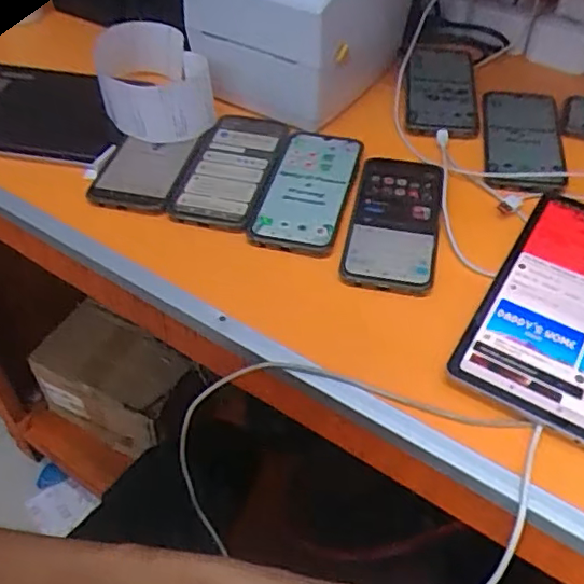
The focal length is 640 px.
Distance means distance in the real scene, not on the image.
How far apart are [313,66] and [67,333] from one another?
26.83 inches

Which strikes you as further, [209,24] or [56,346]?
[56,346]

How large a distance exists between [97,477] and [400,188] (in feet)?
2.672

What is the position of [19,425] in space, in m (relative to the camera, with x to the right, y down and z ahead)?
(-0.507, 0.248, 1.205)

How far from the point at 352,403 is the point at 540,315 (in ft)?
0.560

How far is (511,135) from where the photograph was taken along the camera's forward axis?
700mm

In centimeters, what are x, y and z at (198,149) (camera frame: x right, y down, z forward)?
(-9.5, -14.6, 65.6)

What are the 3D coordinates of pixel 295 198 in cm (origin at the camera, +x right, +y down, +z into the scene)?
(0.4, -8.8, 60.8)

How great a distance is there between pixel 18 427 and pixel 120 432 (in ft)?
0.679

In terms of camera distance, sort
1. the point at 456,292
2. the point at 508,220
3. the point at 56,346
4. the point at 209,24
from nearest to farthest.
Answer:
1. the point at 456,292
2. the point at 508,220
3. the point at 209,24
4. the point at 56,346

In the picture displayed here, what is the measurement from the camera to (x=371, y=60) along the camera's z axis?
79.5 centimetres

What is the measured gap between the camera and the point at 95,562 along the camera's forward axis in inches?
18.14

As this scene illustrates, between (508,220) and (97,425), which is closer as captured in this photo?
(508,220)

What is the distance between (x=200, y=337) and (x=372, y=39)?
0.433 meters

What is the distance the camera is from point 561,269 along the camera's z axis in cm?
54.9

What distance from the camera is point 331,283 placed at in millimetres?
550

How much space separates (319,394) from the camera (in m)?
0.483

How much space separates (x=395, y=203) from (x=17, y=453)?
3.335 ft

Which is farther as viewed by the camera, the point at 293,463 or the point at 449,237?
the point at 293,463

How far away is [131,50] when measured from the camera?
0.735 m

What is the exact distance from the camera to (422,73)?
0.774 m

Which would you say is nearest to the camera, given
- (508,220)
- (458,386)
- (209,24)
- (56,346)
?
(458,386)

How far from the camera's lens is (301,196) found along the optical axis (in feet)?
2.005
